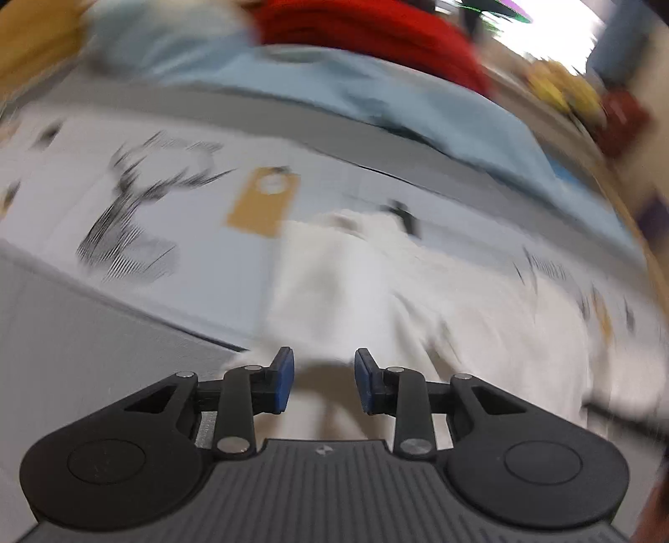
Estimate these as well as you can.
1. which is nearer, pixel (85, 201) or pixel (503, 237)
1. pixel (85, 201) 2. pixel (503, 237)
1
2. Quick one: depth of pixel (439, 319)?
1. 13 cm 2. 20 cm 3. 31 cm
3
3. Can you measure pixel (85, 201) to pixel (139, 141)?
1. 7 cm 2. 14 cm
2
